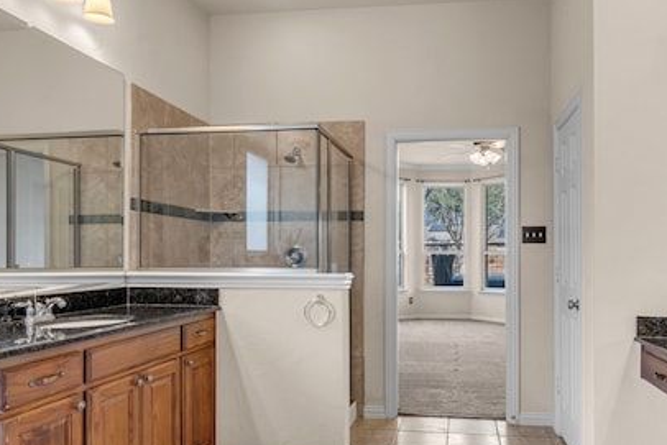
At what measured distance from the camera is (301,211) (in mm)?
3706

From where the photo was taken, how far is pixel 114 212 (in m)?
3.24

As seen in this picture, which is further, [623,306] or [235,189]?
[235,189]

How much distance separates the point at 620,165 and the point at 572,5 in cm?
115

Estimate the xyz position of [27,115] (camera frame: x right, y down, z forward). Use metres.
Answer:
(-1.37, -0.48, 2.62)

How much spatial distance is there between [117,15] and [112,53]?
0.24 meters

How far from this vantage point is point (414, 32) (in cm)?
398

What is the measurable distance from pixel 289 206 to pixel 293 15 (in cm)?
155

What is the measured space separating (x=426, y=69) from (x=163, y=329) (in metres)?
2.58

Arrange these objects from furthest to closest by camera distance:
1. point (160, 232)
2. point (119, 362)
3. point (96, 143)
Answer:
point (160, 232) > point (96, 143) > point (119, 362)

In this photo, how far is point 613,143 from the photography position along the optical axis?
2.46 metres

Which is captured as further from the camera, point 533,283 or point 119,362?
point 533,283

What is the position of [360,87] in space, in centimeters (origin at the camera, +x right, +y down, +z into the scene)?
(22, -102, 406)

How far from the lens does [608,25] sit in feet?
8.17

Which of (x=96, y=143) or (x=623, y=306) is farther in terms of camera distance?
(x=96, y=143)

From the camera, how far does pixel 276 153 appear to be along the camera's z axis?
3.72 meters

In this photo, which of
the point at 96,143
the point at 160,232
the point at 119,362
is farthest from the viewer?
the point at 160,232

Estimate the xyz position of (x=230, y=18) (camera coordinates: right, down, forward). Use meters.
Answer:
(-0.78, -1.60, 4.35)

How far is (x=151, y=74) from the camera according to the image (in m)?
3.61

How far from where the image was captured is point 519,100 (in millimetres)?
3757

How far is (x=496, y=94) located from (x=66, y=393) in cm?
320

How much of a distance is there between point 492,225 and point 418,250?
4.33ft

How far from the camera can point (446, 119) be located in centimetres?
390
